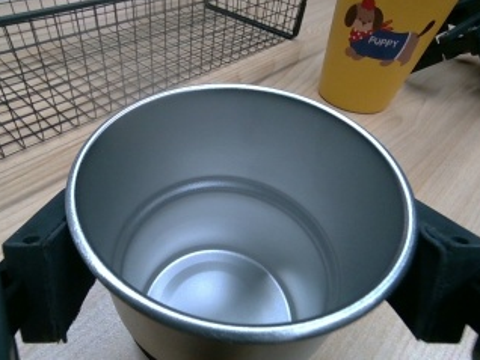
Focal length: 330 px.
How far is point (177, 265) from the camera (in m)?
0.13
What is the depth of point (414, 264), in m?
0.07
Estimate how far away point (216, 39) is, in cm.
35.5
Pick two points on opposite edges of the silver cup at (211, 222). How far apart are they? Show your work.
True span ~ 6.4 cm
Edges: (70, 222), (415, 222)
Apparent span = 415 - 70 = 345 px
